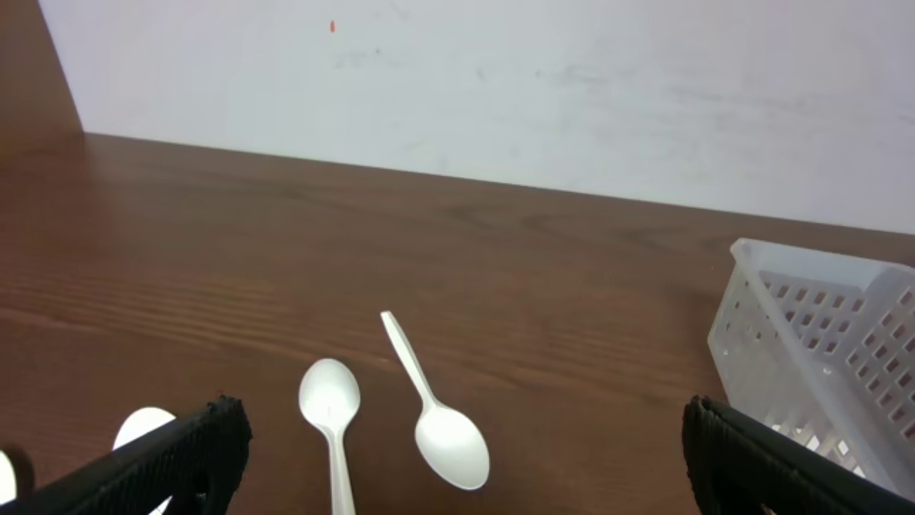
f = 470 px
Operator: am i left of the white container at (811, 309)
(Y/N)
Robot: Y
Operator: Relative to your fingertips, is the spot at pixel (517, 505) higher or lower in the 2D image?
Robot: The spot at pixel (517, 505) is lower in the 2D image.
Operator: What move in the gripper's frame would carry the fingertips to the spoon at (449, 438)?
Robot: In the gripper's own frame, the offset from the fingertips to the spoon at (449, 438) is 0.2 in to the left, 5.5 in down and 4.9 in forward.
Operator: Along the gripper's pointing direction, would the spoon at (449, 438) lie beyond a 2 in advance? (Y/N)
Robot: Y
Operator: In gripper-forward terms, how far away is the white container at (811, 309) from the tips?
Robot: 8.9 in or so.
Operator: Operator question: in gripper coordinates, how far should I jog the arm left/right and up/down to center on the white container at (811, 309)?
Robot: Move the gripper 10.5 in to the right and 4.6 in down.
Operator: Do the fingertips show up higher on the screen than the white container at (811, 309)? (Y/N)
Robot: N.
